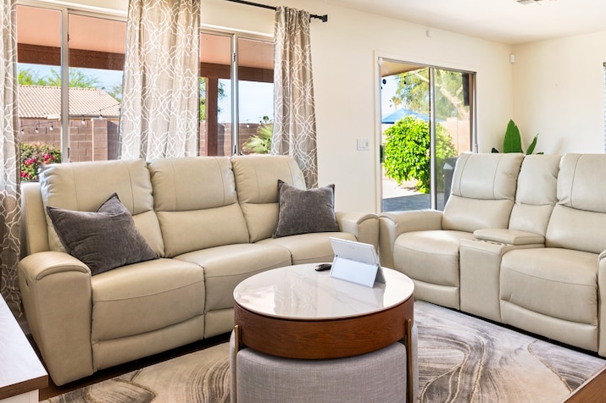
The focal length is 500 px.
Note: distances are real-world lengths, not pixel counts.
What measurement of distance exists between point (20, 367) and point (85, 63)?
2880 millimetres

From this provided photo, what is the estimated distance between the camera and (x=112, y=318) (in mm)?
2674

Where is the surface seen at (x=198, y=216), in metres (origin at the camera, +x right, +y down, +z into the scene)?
(-0.68, 0.09, 3.53)

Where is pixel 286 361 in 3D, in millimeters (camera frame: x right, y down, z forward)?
(-50, 612, 2022)

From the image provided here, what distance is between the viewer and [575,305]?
8.36 ft

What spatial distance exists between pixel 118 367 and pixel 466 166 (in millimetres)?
2744

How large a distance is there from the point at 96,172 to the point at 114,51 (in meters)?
1.02

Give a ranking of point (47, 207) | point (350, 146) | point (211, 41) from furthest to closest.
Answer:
point (350, 146), point (211, 41), point (47, 207)

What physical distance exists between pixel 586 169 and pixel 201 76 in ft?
9.79

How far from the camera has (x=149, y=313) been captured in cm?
276

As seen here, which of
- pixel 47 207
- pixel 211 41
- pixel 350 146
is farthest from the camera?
pixel 350 146

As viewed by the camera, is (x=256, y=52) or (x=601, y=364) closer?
(x=601, y=364)

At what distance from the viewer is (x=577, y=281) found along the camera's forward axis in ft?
8.30

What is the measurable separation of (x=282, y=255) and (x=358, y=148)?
6.94 ft

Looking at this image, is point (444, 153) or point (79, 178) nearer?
point (79, 178)

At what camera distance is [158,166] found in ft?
11.6

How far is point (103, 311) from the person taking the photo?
8.70 feet

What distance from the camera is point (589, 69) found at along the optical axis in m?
5.74

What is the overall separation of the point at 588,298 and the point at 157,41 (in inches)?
128

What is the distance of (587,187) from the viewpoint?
3.03 metres

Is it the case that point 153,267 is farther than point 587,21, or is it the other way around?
point 587,21

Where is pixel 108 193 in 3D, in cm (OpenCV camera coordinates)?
(-116, -6, 323)

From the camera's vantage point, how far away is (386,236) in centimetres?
376
